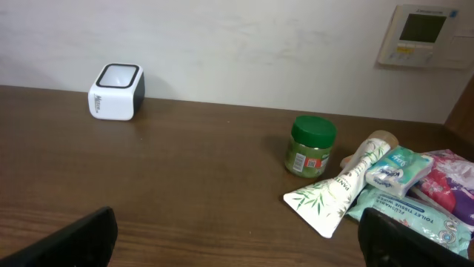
distance camera to the green wipes pack at <418, 216> - 0.29 m
the tube at <320, 201> camera range - 0.31 m
required lateral move for the green wipes pack at <418, 216> - right
